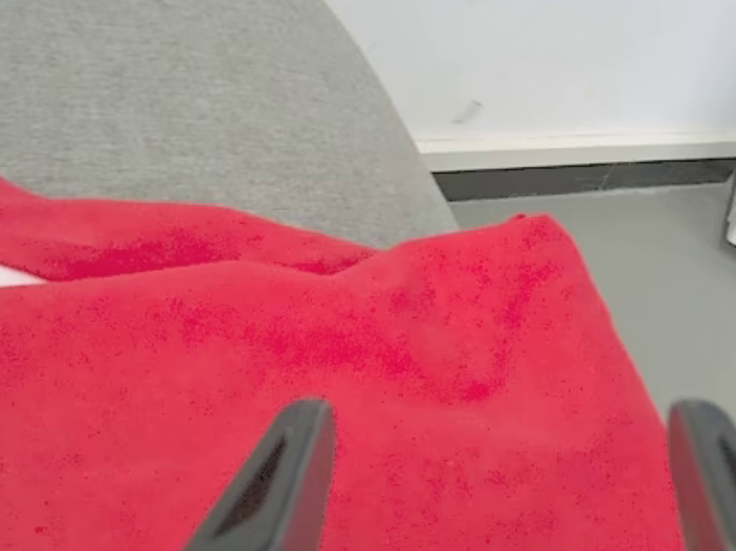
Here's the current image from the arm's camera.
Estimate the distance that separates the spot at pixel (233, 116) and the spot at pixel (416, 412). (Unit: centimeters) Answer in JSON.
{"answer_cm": 15.8}
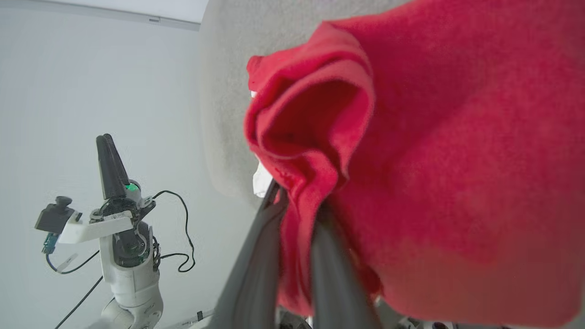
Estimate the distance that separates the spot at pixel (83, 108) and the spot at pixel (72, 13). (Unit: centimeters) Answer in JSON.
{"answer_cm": 34.8}
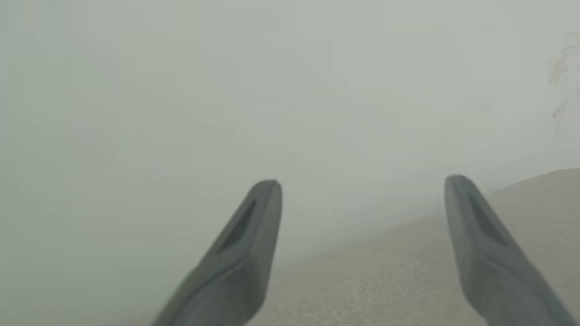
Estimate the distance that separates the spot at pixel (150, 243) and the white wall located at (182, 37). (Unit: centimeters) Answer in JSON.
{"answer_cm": 23.3}
